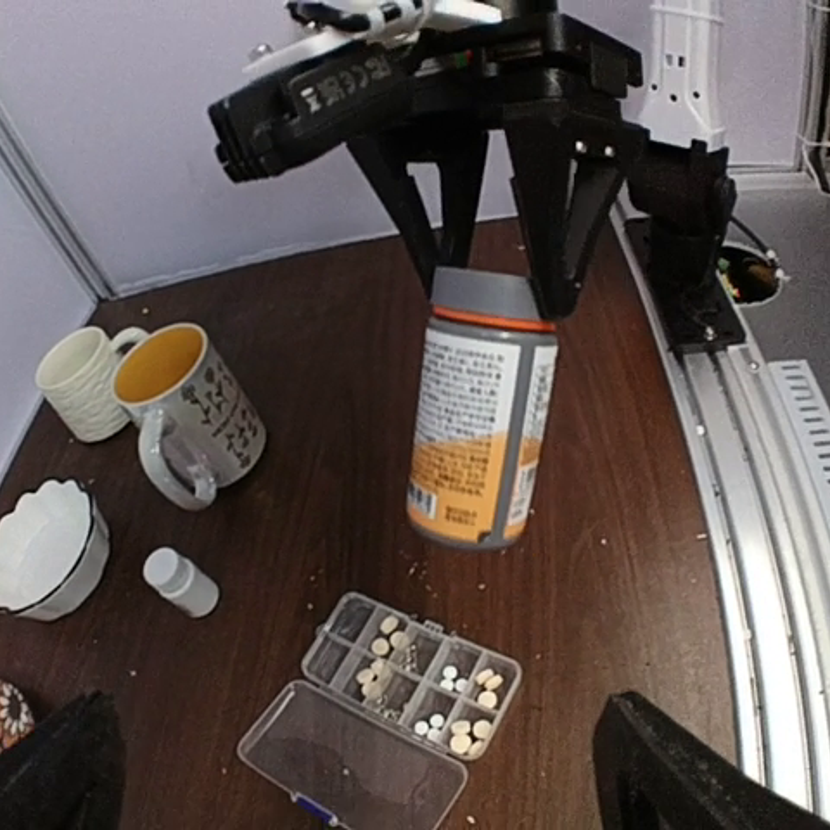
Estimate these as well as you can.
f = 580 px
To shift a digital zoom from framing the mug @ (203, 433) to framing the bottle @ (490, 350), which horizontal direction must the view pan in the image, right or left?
Right
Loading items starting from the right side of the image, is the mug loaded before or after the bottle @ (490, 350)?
After
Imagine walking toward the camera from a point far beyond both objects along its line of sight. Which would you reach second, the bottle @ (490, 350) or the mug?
The bottle
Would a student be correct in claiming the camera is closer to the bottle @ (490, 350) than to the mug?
Yes
